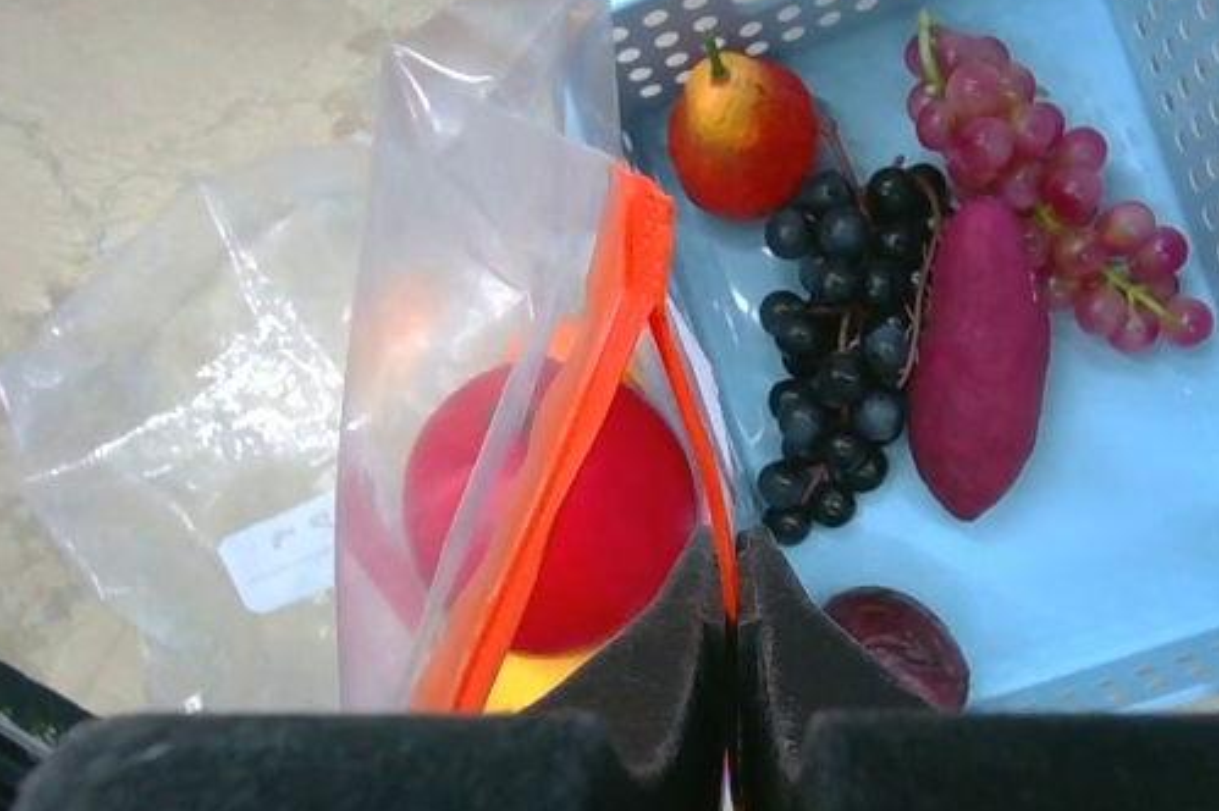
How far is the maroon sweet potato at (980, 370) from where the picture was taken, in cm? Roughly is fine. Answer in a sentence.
The camera sees the maroon sweet potato at (980, 370) at a depth of 33 centimetres.
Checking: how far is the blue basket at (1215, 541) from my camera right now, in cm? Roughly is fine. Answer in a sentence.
From the viewpoint of this photo, the blue basket at (1215, 541) is 36 centimetres away.
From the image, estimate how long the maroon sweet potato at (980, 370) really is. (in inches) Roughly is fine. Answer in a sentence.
Measured end to end, the maroon sweet potato at (980, 370) is approximately 4 inches.
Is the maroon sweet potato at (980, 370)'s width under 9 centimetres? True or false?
true
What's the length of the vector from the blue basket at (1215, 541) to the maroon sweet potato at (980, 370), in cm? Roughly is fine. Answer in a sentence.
As the crow flies, the blue basket at (1215, 541) to the maroon sweet potato at (980, 370) is 12 centimetres.
